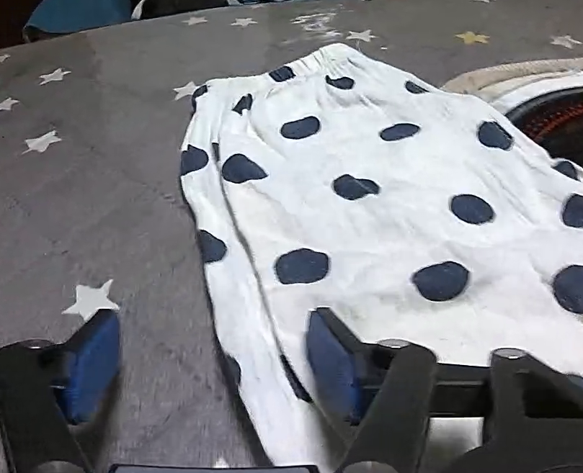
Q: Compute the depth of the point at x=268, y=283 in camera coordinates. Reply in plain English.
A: The camera is separated from the point at x=268, y=283 by 7.7 inches.
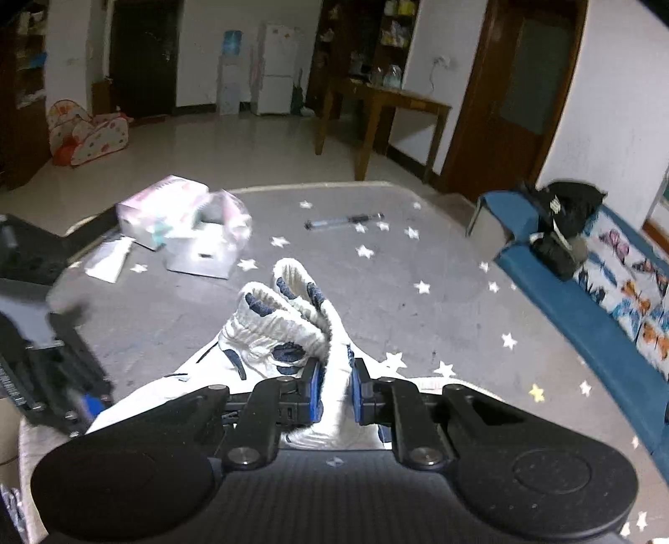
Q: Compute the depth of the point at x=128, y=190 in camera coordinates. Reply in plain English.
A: The camera is separated from the point at x=128, y=190 by 74.3 inches.
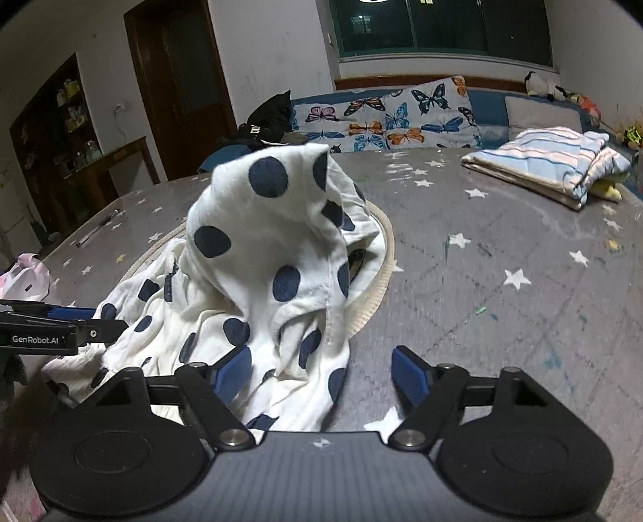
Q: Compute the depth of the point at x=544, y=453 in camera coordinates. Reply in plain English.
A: The camera is separated from the point at x=544, y=453 by 1.6 inches.
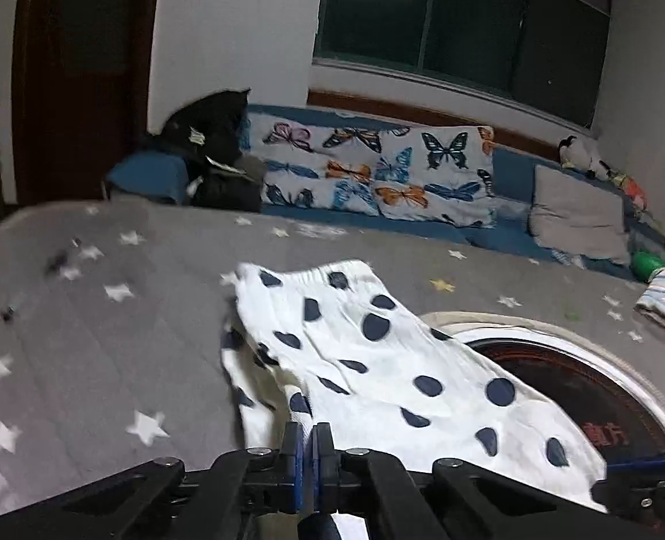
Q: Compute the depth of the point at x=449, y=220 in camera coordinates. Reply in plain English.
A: The camera is separated from the point at x=449, y=220 by 72.2 inches.
